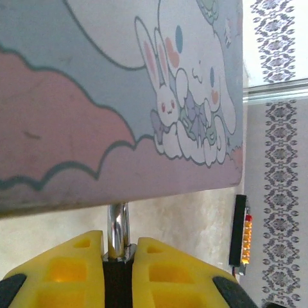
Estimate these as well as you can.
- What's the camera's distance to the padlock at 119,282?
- It's about 6.8 centimeters away.
